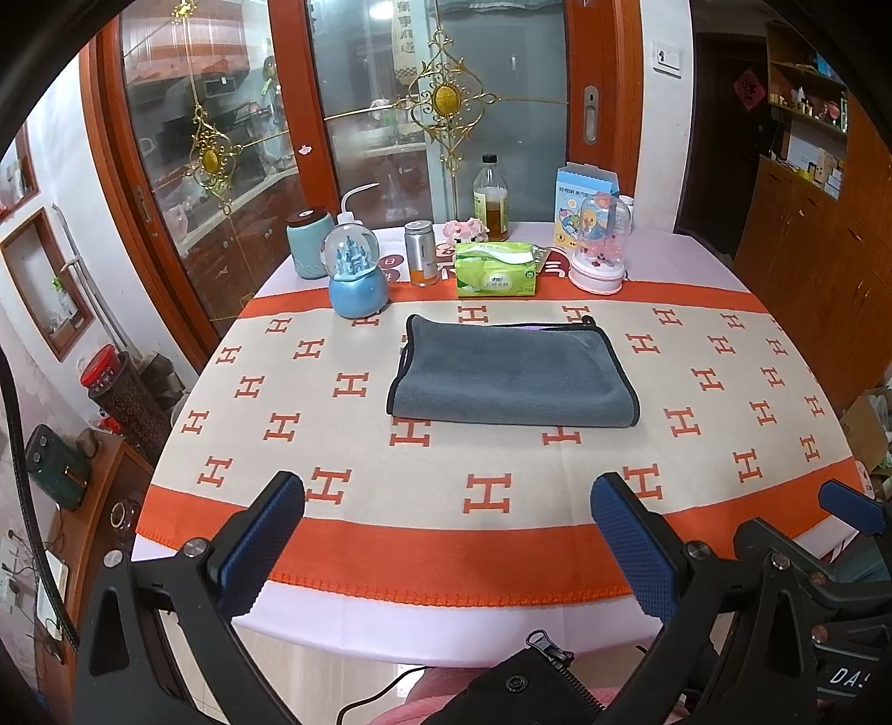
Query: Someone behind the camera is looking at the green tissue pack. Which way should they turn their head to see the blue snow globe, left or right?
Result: left
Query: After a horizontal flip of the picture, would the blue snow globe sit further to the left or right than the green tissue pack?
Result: right
